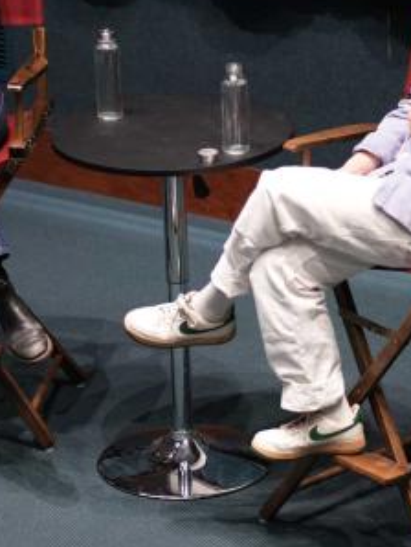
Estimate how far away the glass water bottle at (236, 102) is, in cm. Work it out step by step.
Edges: (235, 61), (235, 156)
Real size ≈ 19.6 cm
Apparent size = 156 − 61 = 95 px
Focal length ≈ 3040 px
Depth = focal length × real size / apparent size = 3040 × 19.6 / 95 = 627.2 cm
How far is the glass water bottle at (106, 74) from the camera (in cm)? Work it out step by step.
Edges: (104, 26), (110, 122)
Real size ≈ 21.0 cm
Apparent size = √((110 − 104)² + (122 − 26)²) = 96 px
Depth = focal length × real size / apparent size = 3040 × 21.0 / 96 = 665.0 cm
